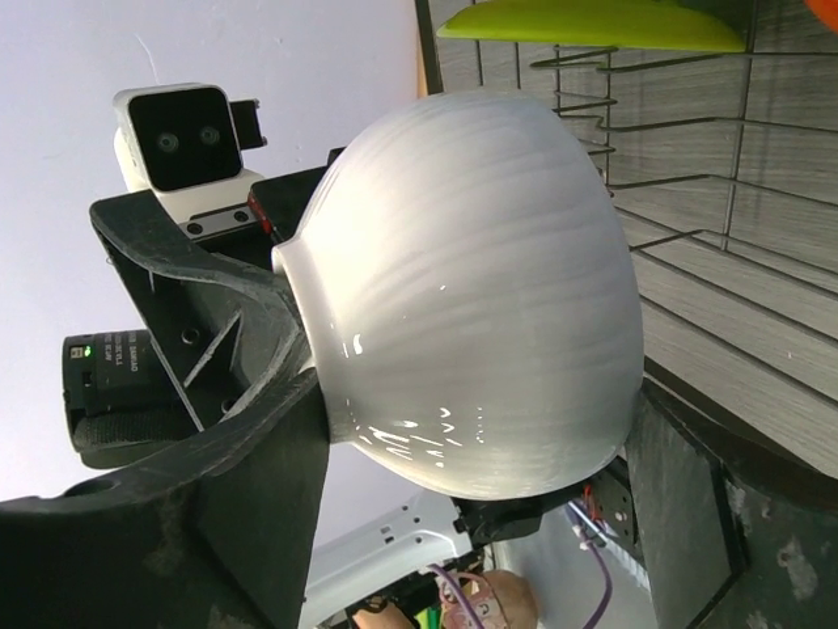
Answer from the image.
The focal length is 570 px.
| the white bowl - width (centimetres) | 7.1 |
| the white bowl observed depth (centimetres) | 11.3 |
